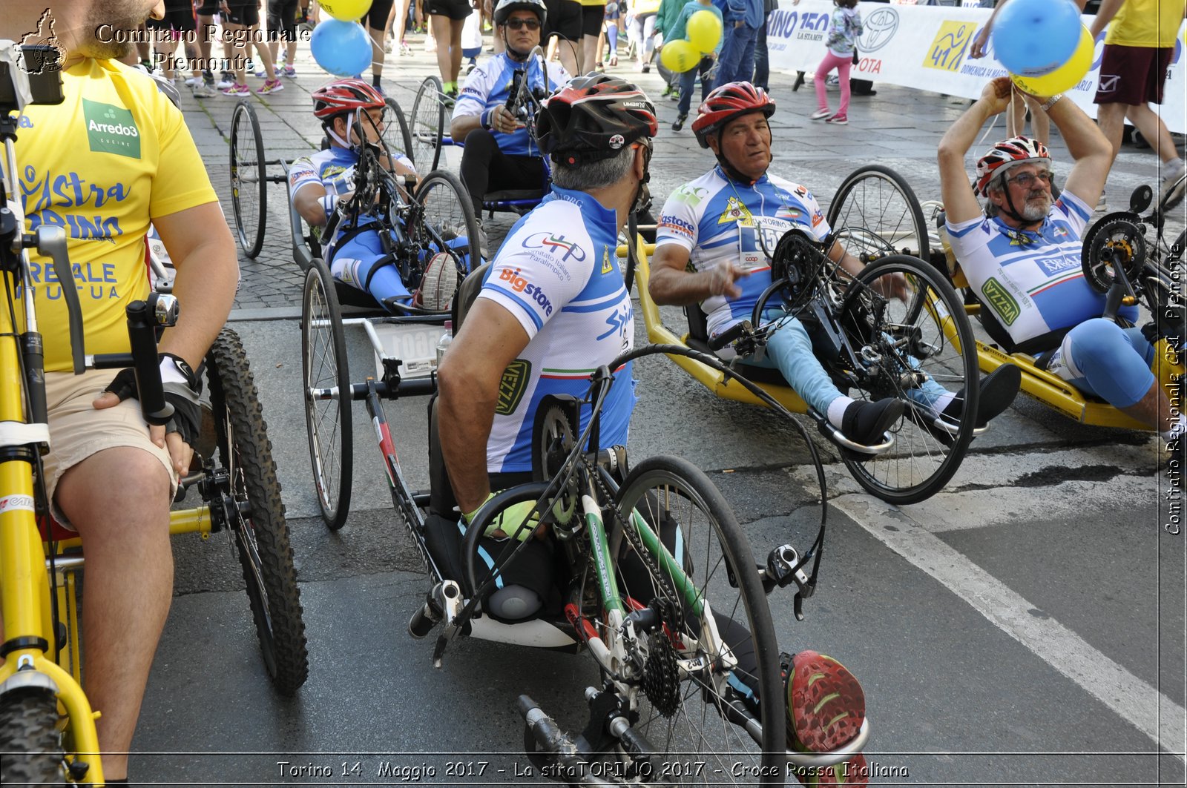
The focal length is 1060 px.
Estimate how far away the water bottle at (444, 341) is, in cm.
314.3
